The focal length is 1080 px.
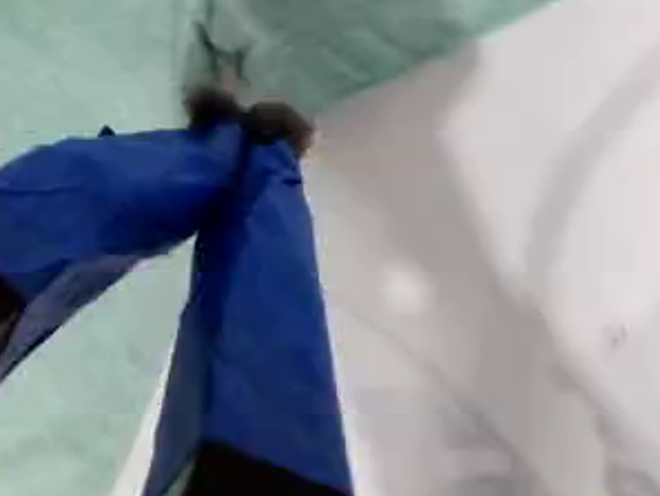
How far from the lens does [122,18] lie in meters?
0.30

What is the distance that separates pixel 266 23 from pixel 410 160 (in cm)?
5.4

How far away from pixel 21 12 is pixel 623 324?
18.9 centimetres

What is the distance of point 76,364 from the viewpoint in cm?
34.8

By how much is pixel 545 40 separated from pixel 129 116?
0.12 meters

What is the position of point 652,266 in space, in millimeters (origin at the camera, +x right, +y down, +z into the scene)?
(80, 4, 284)

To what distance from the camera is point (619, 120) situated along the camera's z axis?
0.28 metres

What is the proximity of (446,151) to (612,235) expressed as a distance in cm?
4.7

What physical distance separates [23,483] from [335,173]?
0.16m

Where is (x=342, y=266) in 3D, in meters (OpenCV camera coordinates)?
(0.003, 0.005, 0.312)

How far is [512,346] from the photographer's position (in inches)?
11.82

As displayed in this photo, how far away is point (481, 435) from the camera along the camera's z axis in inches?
12.16

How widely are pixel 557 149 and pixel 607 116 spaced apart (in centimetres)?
1.5

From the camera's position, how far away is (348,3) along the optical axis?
0.28m

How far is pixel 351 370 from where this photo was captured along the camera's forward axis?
1.043ft

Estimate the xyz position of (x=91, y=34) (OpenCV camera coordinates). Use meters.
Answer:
(-0.068, -0.061, 0.303)

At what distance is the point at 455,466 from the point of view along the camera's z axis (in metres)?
0.31

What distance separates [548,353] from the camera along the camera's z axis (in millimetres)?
298
